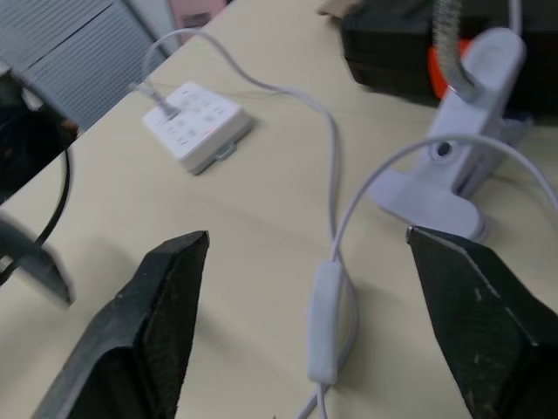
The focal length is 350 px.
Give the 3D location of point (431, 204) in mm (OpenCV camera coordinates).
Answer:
(95, -3, 208)

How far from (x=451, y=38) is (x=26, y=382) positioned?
1.271 ft

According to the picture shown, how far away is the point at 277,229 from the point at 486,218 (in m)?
0.139

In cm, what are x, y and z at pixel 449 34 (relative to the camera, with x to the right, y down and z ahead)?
(8.1, -8.1, 15.7)

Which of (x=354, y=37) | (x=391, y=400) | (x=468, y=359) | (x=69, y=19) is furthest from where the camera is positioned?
(x=69, y=19)

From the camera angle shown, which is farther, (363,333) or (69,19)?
(69,19)

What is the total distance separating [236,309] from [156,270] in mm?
176

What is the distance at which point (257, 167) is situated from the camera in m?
0.329

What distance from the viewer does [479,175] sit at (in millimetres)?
207

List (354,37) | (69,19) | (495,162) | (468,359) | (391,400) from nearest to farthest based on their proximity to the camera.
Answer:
1. (468,359)
2. (391,400)
3. (495,162)
4. (354,37)
5. (69,19)

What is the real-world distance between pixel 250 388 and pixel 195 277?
0.461ft

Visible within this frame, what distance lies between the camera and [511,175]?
0.210m

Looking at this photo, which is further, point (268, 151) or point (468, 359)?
point (268, 151)

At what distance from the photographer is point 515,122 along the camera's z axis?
0.221 metres

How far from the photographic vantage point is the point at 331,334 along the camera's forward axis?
6.99 inches

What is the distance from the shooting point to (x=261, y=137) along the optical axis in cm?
35.4

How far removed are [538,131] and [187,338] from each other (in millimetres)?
250

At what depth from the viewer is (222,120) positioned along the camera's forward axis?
0.341 m

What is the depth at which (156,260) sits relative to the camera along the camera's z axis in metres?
0.075

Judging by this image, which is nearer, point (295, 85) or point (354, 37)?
point (354, 37)

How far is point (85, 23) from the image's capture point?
1.064m

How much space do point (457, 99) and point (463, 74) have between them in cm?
2.8

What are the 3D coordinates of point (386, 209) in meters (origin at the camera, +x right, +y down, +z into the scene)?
(0.075, 0.000, 0.229)
